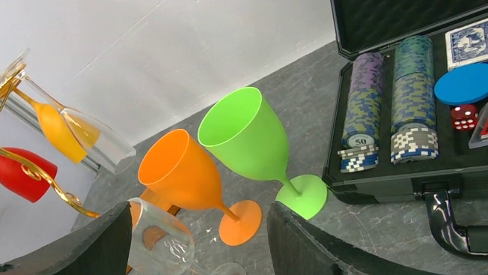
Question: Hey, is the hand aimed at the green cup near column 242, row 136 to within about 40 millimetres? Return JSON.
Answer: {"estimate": false}

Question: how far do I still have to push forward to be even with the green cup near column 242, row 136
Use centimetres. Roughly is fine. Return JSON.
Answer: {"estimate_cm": 14}

